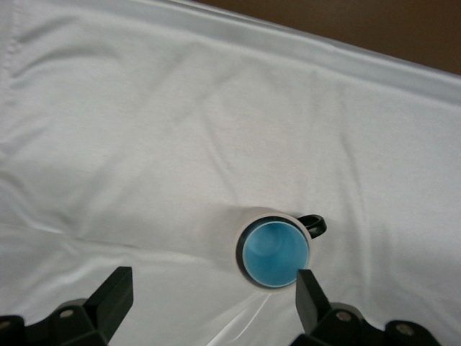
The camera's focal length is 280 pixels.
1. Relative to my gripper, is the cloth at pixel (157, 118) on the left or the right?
Left.
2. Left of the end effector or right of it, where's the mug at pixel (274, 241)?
Right.
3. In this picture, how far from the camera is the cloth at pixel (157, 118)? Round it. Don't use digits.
Sixteen inches.
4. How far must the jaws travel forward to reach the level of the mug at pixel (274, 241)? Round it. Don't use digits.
Nine inches.
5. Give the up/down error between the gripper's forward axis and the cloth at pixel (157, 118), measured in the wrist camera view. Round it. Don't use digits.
Five inches up.
